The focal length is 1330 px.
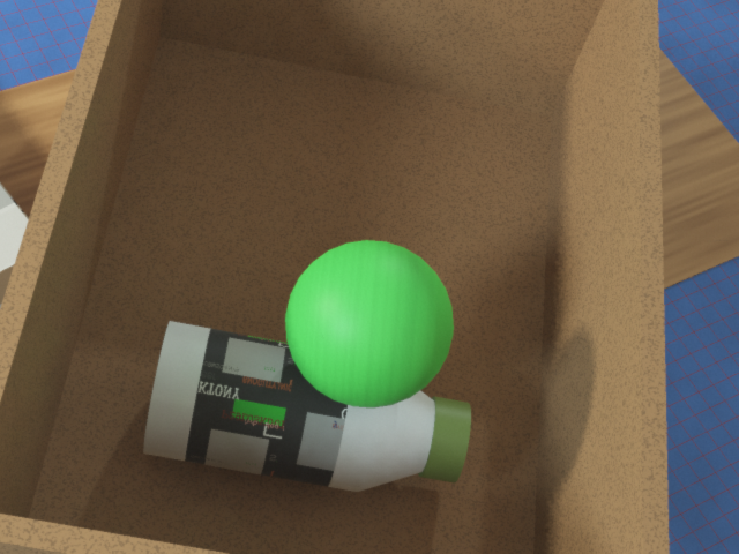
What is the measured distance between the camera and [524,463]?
51.8cm

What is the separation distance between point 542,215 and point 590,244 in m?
0.09

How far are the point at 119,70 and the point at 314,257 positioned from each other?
0.12m

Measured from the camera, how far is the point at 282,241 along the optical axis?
0.55 metres

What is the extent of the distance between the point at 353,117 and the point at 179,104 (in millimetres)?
78

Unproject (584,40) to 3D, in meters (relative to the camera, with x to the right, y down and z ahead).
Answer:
(0.094, -0.103, 0.577)

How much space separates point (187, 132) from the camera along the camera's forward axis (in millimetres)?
577

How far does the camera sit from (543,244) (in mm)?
578

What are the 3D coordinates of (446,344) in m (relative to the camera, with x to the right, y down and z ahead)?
(0.025, 0.022, 0.439)

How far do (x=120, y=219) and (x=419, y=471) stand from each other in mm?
166

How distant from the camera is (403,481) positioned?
19.84 inches

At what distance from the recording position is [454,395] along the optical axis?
0.53 metres

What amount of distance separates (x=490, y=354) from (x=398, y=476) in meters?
0.09

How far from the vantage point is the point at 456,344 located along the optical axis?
0.54 m

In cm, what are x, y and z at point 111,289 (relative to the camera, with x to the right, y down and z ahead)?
(-10.3, 0.5, 52.7)

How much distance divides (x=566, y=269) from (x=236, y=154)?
0.498 feet

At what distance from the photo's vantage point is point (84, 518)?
1.553 feet

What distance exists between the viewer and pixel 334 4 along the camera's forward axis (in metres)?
0.57
